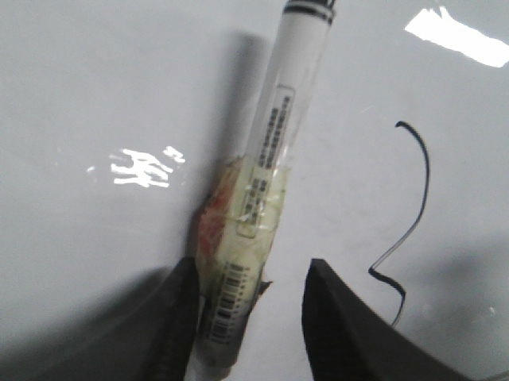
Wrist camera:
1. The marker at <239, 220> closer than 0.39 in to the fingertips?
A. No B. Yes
A.
